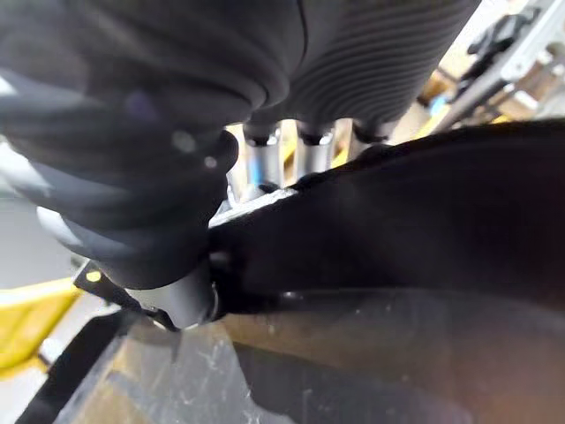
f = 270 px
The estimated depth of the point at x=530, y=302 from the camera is 8 cm.
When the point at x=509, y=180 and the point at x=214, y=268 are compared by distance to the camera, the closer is the point at x=509, y=180.
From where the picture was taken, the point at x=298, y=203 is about 9 cm away.
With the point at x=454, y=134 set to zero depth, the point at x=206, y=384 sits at 3 cm.
